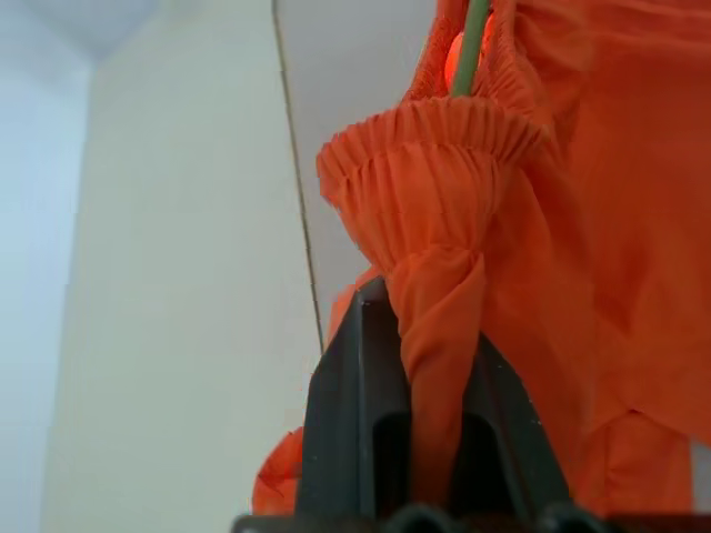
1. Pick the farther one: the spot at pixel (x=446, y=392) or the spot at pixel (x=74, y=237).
the spot at pixel (x=74, y=237)
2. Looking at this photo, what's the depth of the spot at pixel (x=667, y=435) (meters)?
0.183 m
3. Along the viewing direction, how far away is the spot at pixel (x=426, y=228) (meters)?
0.068 m
